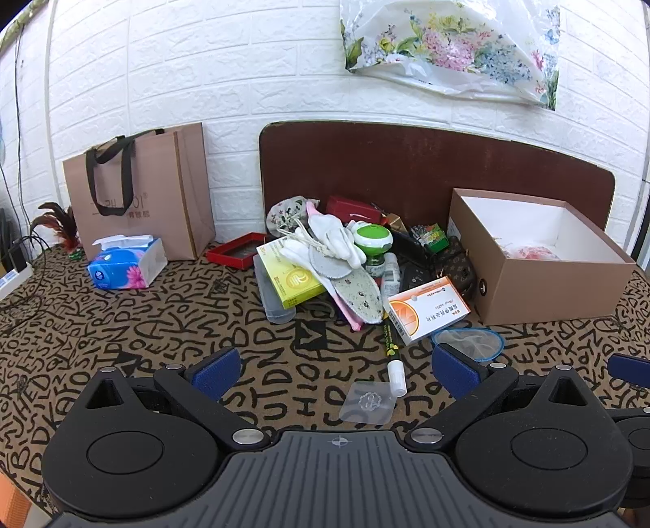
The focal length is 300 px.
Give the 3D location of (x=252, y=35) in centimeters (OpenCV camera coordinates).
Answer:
(-16.3, -46.3, 43.2)

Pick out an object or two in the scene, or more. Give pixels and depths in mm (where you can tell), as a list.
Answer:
- blue tissue pack (124,266): 443 mm
- orange-and-white medicine box (426,310): 393 mm
- green-capped bottle (373,243): 444 mm
- dark board (426,162): 545 mm
- blue-rimmed mesh strainer (471,343)
- open brown cardboard box (540,284): 360 mm

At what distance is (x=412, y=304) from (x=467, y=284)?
4.25 inches

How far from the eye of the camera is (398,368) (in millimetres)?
327

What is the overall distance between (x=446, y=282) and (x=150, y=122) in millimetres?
675

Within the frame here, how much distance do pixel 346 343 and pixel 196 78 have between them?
1.893ft

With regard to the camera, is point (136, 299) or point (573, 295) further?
point (136, 299)

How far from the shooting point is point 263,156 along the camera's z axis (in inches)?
21.83

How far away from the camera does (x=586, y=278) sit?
0.35 meters

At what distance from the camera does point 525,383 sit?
8.1 cm

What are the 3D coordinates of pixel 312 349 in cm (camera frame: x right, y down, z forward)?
(-3.1, 9.3, 37.4)

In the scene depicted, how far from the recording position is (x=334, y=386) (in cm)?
32.3

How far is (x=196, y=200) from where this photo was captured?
1.772 feet

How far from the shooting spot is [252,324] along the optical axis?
0.41 meters

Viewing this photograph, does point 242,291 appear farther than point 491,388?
Yes

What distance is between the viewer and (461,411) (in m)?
0.07

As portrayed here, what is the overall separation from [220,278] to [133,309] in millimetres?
166

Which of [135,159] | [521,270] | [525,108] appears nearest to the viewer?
[521,270]
